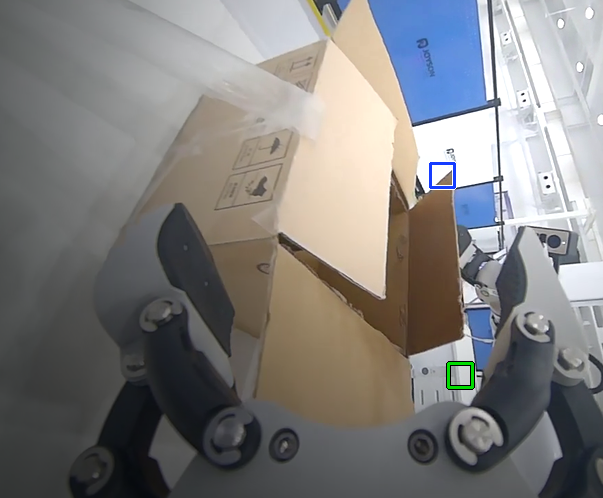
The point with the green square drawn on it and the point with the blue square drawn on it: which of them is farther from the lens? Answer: The point with the blue square drawn on it.
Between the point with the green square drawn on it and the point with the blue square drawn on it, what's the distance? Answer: 115.5 inches.
